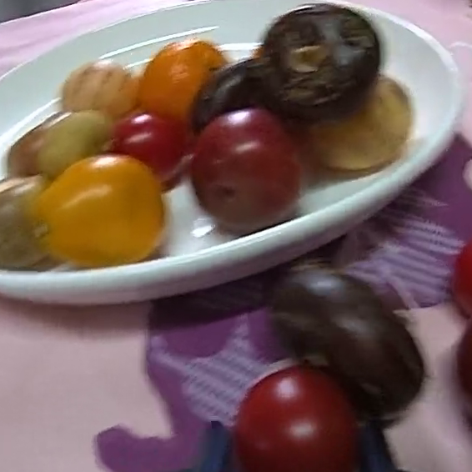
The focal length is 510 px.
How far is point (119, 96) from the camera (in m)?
0.199
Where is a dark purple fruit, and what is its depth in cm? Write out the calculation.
Pixel: (347, 340)
Edges: (283, 279), (419, 392)
Size in the image = √((419 - 283)² + (392 - 279)²) = 177 px
Actual size ≈ 4.2 cm
Depth = focal length · actual size / size in the image = 510 · 4.2 / 177 = 12.1 cm
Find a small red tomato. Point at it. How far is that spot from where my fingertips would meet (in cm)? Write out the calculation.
Where the fingertips would meet: at (290, 437), depth ≈ 13.1 cm
Small red tomato: at (298, 437), depth ≈ 10.8 cm
Ahead = object depth - fingertip depth = 10.8 - 13.1 = -2.3 cm
Right of the fingertips ≈ 0.2 cm
Down from the fingertips ≈ -0.6 cm
Total distance = √(ahead² + right² + down²) = √((-2.3)² + 0.2² + (-0.6)²) = 2.4 cm
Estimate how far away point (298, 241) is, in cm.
13.6
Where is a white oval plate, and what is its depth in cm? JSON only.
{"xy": [424, 51], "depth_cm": 21.9}
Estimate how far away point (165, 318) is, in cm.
15.8
